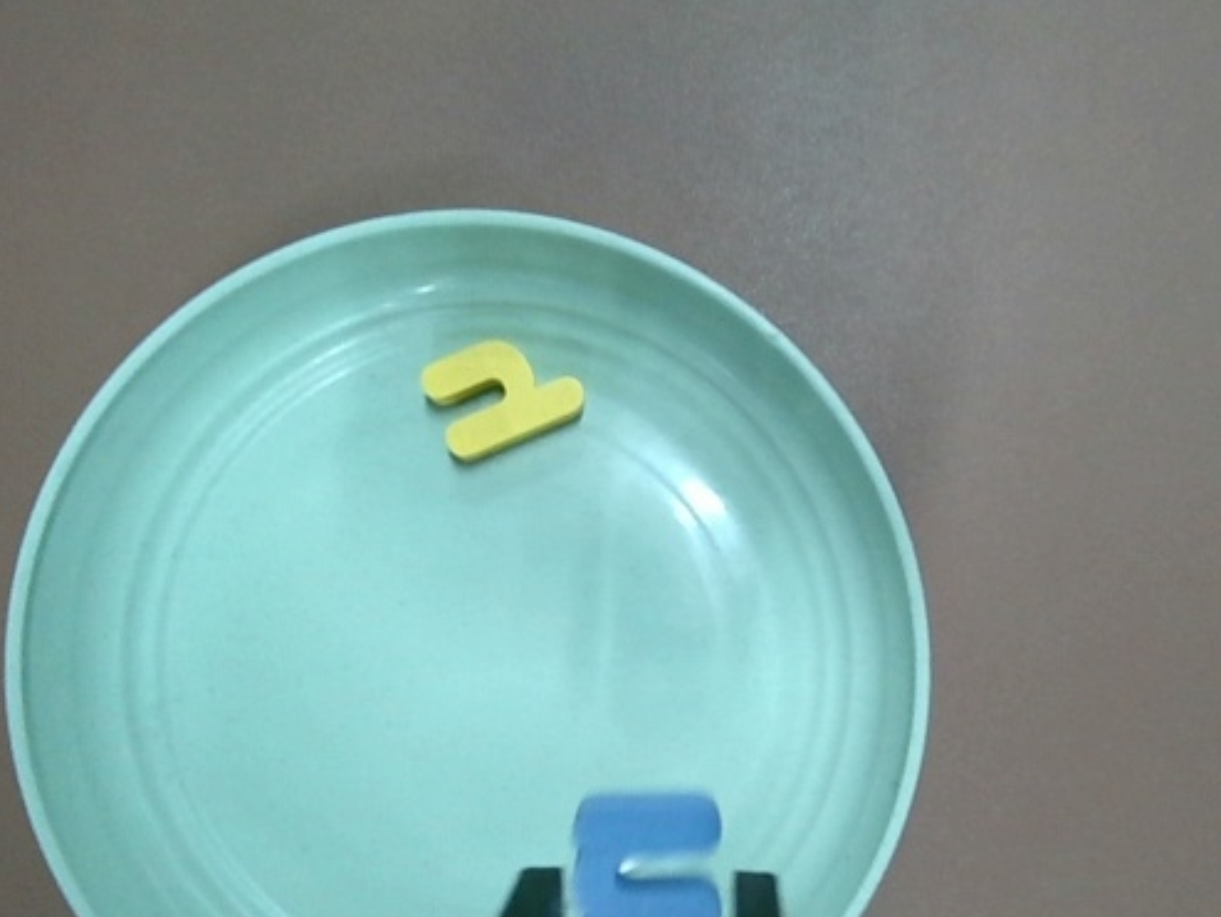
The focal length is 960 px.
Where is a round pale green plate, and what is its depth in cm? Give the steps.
Pixel: (329, 663)
Edge pixels: (7, 665), (909, 551)
Apparent span = √((909 − 7)² + (665 − 551)²) = 909 px
Actual span ≈ 19.6 cm
Distance = focal length × actual span ÷ apparent span = 960 × 19.6 ÷ 909 = 20.7 cm
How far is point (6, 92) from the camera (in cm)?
22.8
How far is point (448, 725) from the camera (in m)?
0.229
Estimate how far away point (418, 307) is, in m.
0.220
